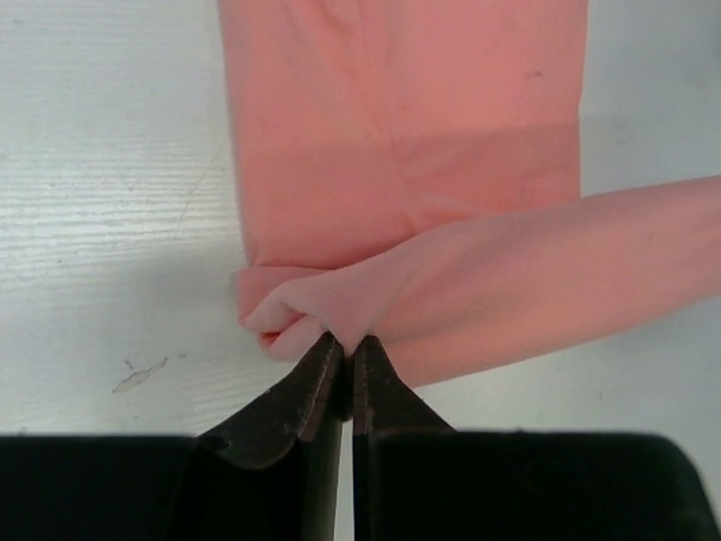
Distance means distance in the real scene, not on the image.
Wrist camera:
Straight-line distance, point (378, 356) to point (143, 89): 21 centimetres.
Looking through the camera, point (705, 89) is about 39 centimetres away.
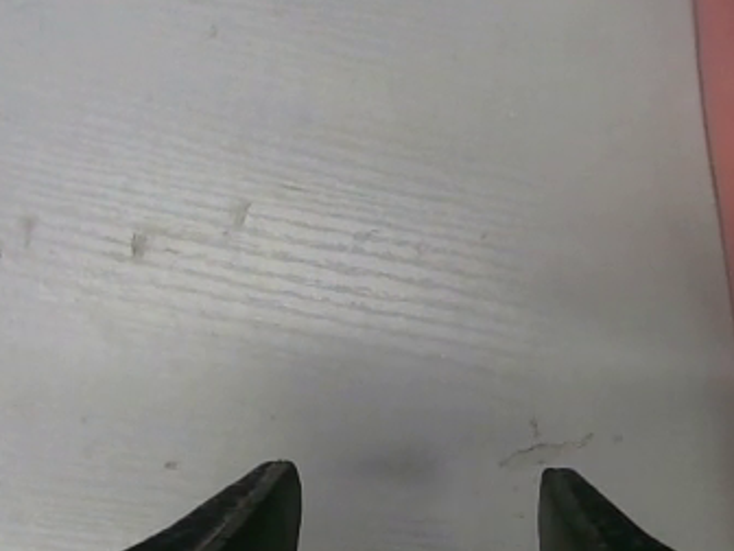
Straight-line distance, point (398, 438) to point (217, 219): 8 centimetres.
Looking through the camera, point (77, 114) is about 25 centimetres away.
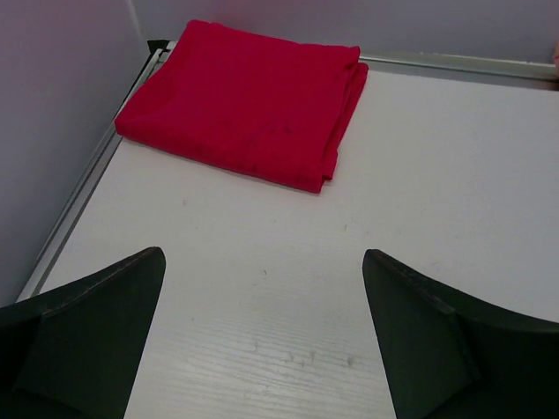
Straight-line distance, point (11, 48) to point (411, 341): 41 centimetres.
Looking through the camera, point (84, 261) is about 32 centimetres away.
